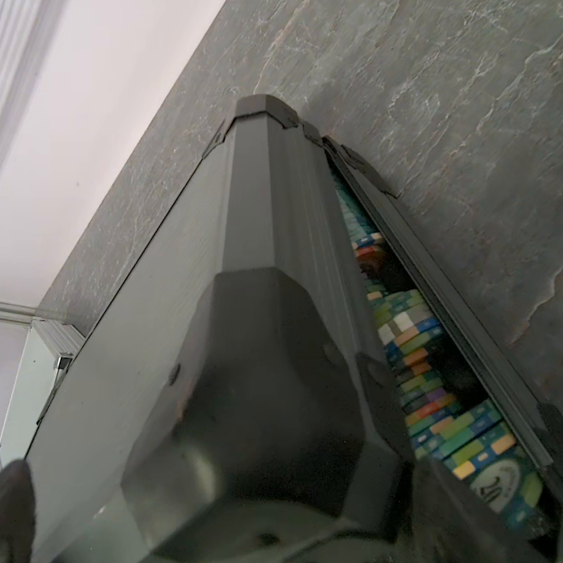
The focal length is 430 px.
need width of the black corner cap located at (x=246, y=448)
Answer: About 4.2 centimeters, judging by the image.
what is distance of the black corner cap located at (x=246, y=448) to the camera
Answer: Somewhere near 8.2 centimeters.
